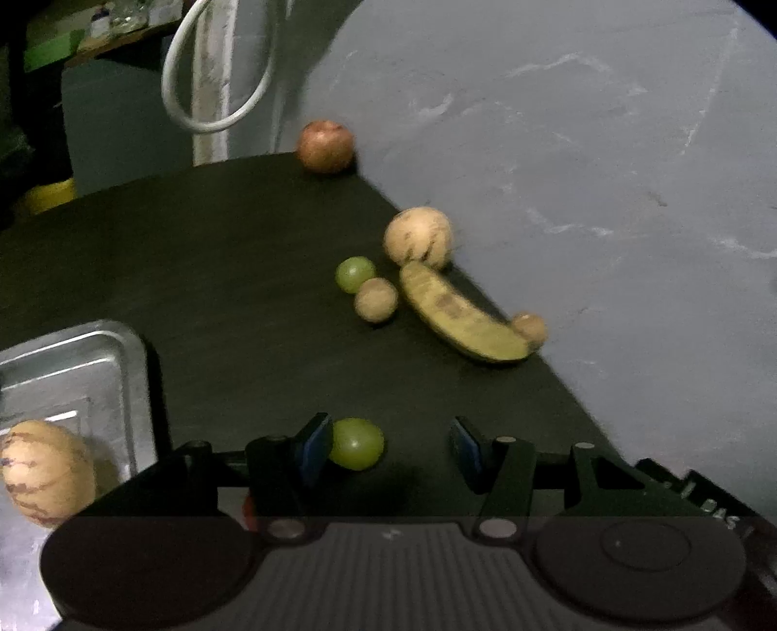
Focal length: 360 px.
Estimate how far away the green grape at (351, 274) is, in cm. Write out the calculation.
Actual size ~ 2.8 cm
Edges: (339, 286), (368, 259)
Size in pixels = sqrt((368 - 339)**2 + (286 - 259)**2) = 40 px
Distance = focal length * actual size / size in pixels = 360 * 2.8 / 40 = 25.2 cm
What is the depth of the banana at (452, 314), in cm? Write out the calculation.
Actual size ~ 9.7 cm
Edges: (399, 275), (515, 361)
Size in pixels = sqrt((515 - 399)**2 + (361 - 275)**2) = 144 px
Distance = focal length * actual size / size in pixels = 360 * 9.7 / 144 = 24.2 cm
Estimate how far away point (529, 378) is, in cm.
23.9
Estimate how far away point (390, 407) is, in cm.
20.1
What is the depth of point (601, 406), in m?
0.22
